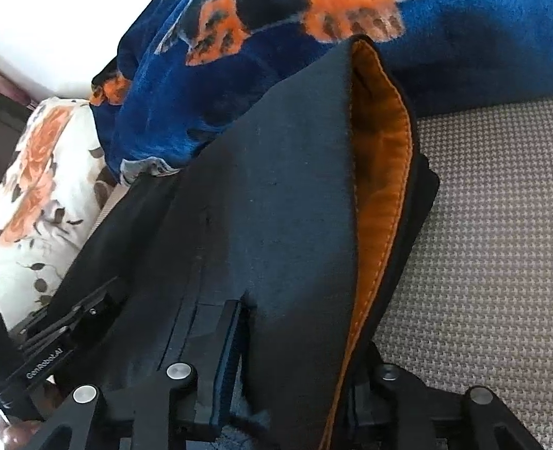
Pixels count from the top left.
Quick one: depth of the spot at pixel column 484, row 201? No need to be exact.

Around 0.11 m

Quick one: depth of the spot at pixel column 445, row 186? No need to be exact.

Around 0.12 m

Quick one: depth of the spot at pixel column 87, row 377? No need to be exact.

Around 0.20 m

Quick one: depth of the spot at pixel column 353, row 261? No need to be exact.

Around 0.08 m

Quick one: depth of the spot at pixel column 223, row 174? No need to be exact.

Around 0.15 m

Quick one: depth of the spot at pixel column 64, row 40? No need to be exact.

Around 0.43 m

